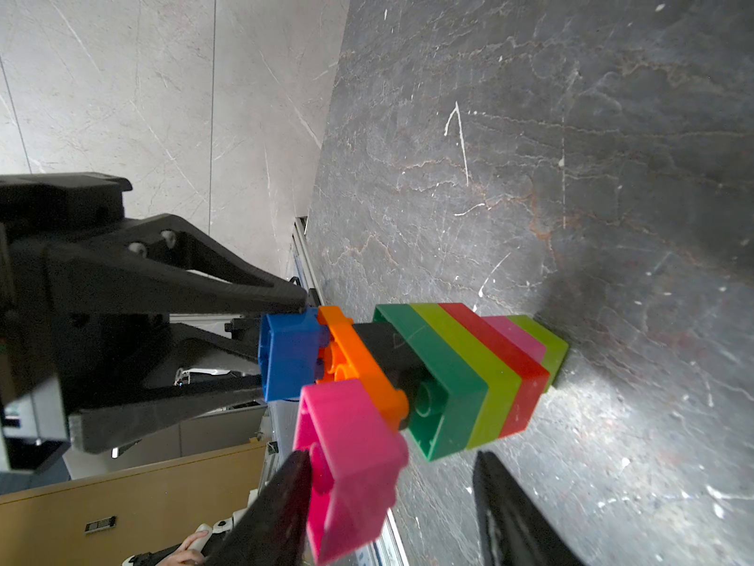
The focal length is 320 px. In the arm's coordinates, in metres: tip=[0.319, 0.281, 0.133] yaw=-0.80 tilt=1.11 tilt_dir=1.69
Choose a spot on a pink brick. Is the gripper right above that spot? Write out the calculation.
Pink brick: pixel (348, 440)
Spot straight below the gripper: (400, 465)
Gap right in the picture ≈ 0.004 m
Gap up in the picture ≈ 0.011 m
Picture right, in the arm's axes = (cos(yaw), sin(yaw)) = (cos(-0.80), sin(-0.80)) = (0.697, -0.717)
Picture up, in the arm's axes = (-sin(yaw), cos(yaw)) = (0.717, 0.697)
Move = gap right * picture right + gap up * picture up = 0.004 * (0.697, -0.717) + 0.011 * (0.717, 0.697) = (0.011, 0.005) m
Target = tip + move = (0.319, 0.281) + (0.011, 0.005) = (0.330, 0.286) m
Distance to move = sqrt(0.011^2 + 0.005^2) = 0.012 m
Lined up (within 0.02 m)? 0.012 < 0.02, so yes
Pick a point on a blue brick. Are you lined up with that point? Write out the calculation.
Blue brick: pixel (289, 352)
Spot straight below the gripper: (400, 465)
Gap right in the picture ≈ -0.051 m
Gap up in the picture ≈ 0.028 m
Picture right, in the arm's axes = (cos(yaw), sin(yaw)) = (cos(-0.80), sin(-0.80)) = (0.697, -0.717)
Picture up, in the arm's axes = (-sin(yaw), cos(yaw)) = (0.717, 0.697)
Move = gap right * picture right + gap up * picture up = -0.051 * (0.697, -0.717) + 0.028 * (0.717, 0.697) = (-0.015, 0.056) m
Target = tip + move = (0.319, 0.281) + (-0.015, 0.056) = (0.304, 0.337) m
Distance to move = sqrt((-0.015)^2 + 0.056^2) = 0.058 m
Lined up (within 0.02 m)? 0.058 >= 0.02, so no
